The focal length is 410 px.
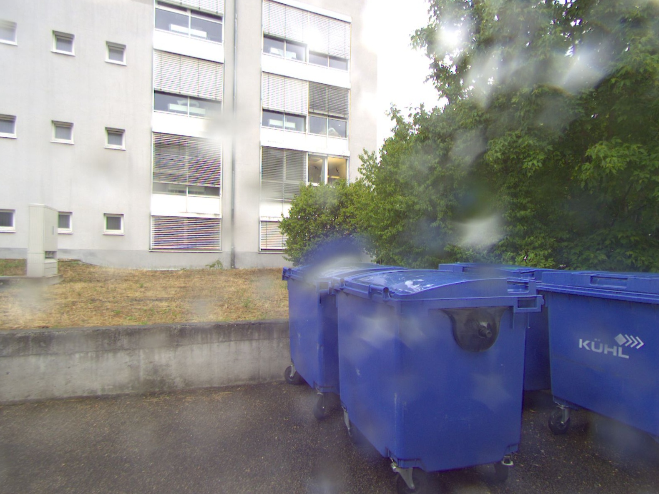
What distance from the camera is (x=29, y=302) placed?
557 cm

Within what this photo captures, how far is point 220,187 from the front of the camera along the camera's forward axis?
1667 cm

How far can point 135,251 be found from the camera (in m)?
15.1

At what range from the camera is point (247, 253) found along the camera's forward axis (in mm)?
17203

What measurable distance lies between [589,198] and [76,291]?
29.8 ft

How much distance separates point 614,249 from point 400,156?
150 inches

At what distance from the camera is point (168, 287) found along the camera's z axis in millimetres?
7813

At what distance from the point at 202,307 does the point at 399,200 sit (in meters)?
4.24

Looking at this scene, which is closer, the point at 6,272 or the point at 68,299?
the point at 68,299

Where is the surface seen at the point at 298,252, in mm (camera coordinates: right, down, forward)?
(-1069, 167, 13740)

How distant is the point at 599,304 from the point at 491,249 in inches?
158

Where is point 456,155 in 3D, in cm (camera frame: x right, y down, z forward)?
(244, -169, 807)

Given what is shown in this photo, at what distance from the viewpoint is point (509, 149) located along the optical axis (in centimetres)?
661

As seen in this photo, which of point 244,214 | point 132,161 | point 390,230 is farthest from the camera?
point 244,214

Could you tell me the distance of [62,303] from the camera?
5479 millimetres

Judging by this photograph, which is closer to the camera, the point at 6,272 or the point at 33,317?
the point at 33,317

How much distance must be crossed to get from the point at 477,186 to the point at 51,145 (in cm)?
1393

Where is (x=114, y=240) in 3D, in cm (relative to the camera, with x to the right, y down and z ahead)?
(-797, -23, 1479)

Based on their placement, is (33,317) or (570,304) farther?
(33,317)

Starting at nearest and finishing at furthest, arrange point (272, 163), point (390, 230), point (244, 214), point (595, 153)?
point (595, 153) → point (390, 230) → point (244, 214) → point (272, 163)

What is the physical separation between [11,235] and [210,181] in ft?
23.3

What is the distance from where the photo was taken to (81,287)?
764 centimetres

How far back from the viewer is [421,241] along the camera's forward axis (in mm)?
8387
